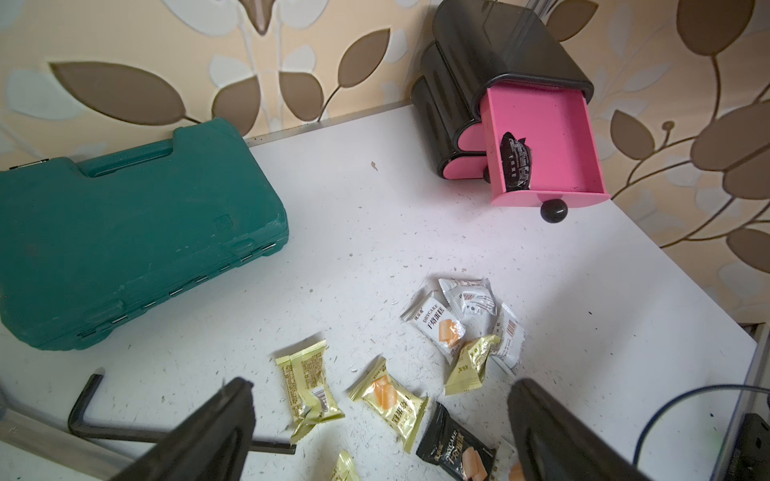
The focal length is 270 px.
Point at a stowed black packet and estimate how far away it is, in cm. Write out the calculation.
Location: (517, 162)
Opposite edges: (513, 136), (520, 190)
Size in the image = √((520 - 513)² + (190 - 136)²) = 54 px
True size ≈ 6.4 cm
Depth = focal length × true size / size in the image = 270 × 6.4 / 54 = 32.0 cm
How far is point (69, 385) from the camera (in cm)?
24.8
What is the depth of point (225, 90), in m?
0.376
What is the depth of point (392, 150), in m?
0.491
